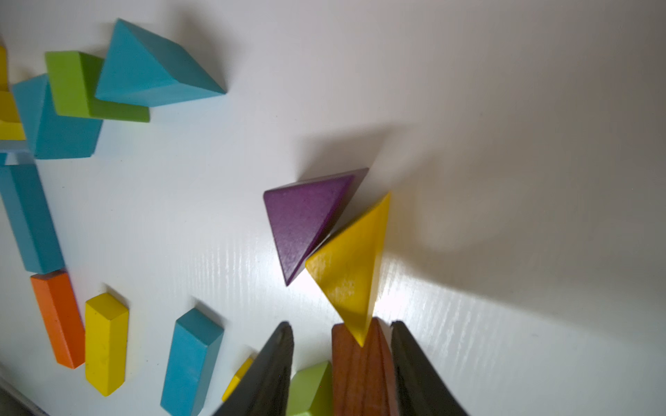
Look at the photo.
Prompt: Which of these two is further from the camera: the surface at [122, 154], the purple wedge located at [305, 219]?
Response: the surface at [122, 154]

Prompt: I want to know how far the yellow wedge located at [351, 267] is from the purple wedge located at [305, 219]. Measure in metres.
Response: 0.026 m

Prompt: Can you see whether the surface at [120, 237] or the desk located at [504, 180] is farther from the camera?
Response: the surface at [120, 237]

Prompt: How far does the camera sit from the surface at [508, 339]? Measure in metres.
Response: 0.108 m

